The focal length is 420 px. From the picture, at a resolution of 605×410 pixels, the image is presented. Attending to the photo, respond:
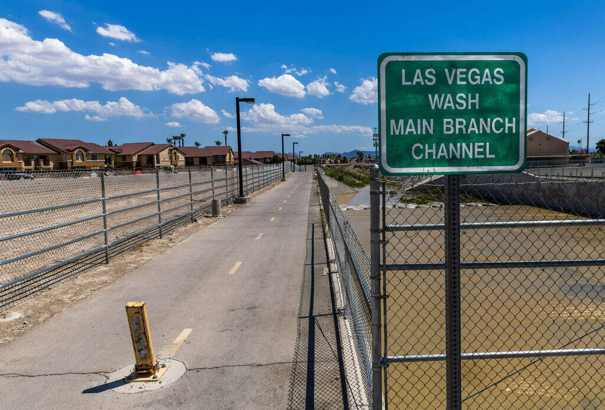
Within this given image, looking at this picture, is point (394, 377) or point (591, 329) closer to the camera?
point (394, 377)

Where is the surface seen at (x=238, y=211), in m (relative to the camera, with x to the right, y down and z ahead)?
(-3.35, 0.33, 22.31)

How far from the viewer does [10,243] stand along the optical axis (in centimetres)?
1477

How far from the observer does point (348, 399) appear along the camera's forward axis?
15.2ft

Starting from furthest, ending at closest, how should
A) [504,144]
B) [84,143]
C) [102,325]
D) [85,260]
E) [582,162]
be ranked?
[84,143]
[582,162]
[85,260]
[102,325]
[504,144]

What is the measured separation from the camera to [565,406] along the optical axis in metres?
5.24

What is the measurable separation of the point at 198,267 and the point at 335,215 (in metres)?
4.49

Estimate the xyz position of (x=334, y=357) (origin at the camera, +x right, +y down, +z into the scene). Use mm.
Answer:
(428, 2024, 5633)

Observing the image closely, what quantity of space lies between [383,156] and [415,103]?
1.35ft

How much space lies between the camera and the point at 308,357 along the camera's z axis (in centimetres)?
564

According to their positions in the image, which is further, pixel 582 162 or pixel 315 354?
pixel 582 162

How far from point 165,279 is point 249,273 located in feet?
6.15

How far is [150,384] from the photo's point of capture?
198 inches

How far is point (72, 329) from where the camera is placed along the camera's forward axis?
21.9 feet

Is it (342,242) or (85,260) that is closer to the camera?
(342,242)

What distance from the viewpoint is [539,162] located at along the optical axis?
49625mm

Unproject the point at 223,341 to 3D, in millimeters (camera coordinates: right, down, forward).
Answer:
(-1167, 1999, 6215)

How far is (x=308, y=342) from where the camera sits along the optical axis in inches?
238

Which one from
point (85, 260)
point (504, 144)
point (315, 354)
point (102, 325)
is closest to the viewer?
point (504, 144)

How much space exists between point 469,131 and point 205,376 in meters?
4.23

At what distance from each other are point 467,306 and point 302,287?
359cm

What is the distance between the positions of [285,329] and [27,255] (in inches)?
203

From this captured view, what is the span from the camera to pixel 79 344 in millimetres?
6125
